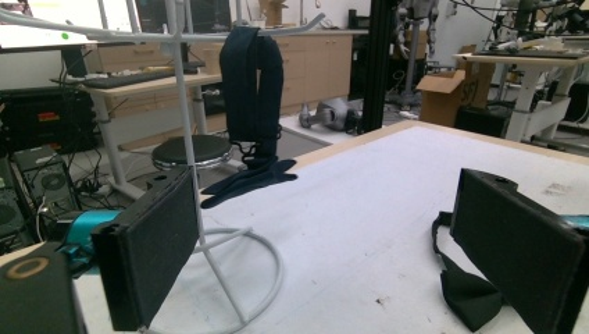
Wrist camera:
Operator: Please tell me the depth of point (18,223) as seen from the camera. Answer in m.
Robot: Approx. 1.098 m.
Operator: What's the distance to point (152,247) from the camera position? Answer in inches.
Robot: Approx. 2.6 in.
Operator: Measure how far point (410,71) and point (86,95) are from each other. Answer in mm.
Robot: Approx. 3251 mm.
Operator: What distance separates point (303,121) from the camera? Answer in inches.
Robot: Approx. 108.3 in.
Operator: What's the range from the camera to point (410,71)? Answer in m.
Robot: Approx. 3.554 m.
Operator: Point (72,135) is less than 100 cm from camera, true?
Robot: Nope.
